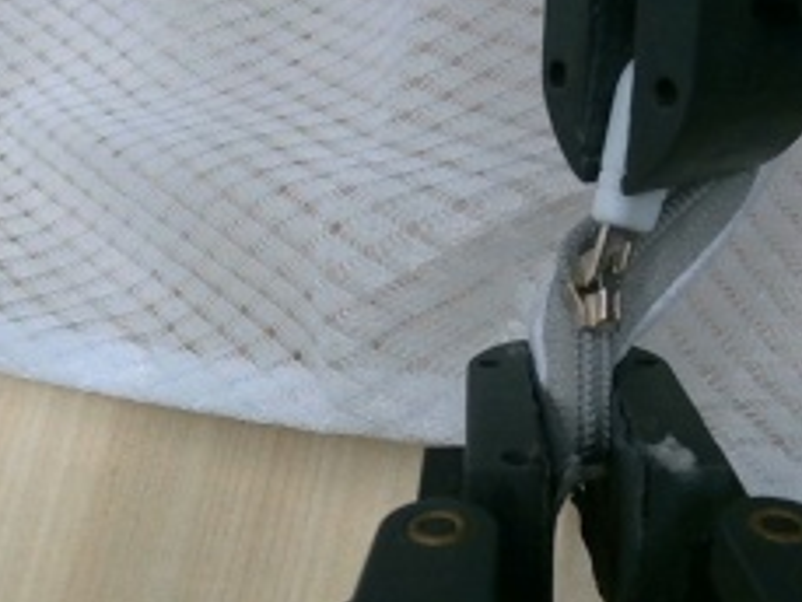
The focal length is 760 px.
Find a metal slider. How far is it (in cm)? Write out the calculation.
Location: (600, 264)
Edges: (589, 328), (608, 225)
Span in pixels = sqrt((608 - 589)^2 + (328 - 225)^2) = 105 px
True span ≈ 1.2 cm
Distance = focal length * true span / span in pixels = 760 * 1.2 / 105 = 8.7 cm
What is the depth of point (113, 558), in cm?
14.6
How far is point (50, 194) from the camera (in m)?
0.171
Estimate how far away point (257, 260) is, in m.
0.154
